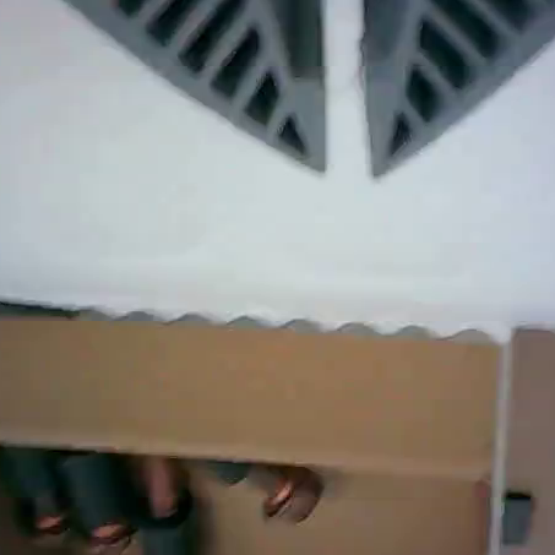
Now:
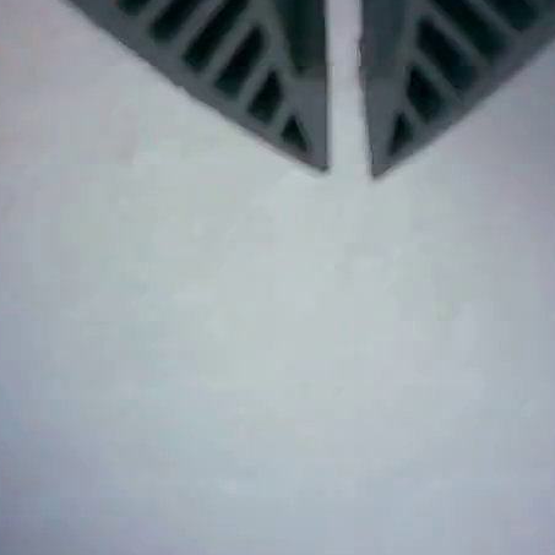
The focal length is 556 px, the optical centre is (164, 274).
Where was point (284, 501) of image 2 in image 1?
out of view
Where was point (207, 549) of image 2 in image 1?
out of view
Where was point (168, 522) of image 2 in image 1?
out of view
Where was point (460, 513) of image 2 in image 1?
out of view
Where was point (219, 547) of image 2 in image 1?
out of view
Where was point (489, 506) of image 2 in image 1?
out of view
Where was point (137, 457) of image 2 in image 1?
out of view
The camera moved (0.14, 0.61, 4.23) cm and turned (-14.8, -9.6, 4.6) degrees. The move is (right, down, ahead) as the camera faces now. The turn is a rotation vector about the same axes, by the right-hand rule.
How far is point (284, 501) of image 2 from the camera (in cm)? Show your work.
Match in image 1: out of view, so can't triangulate
Depth ≈ 16.5 cm
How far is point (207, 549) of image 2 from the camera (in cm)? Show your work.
Match in image 1: out of view, so can't triangulate
Depth ≈ 15.8 cm
